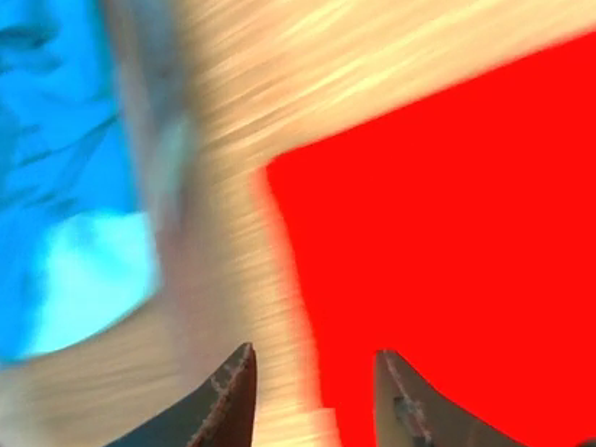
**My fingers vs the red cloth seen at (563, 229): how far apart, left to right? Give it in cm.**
10.5 right

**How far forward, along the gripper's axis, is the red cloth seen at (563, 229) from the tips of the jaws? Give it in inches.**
3.7

